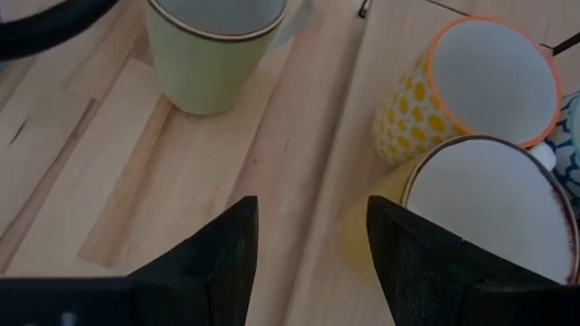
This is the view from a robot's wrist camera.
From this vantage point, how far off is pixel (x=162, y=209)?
297 millimeters.
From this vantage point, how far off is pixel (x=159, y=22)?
207 millimeters.
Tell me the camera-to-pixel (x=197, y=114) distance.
321 millimeters.
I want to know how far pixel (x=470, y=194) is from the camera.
174 millimeters.
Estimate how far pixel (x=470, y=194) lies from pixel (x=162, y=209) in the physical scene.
234 millimeters.
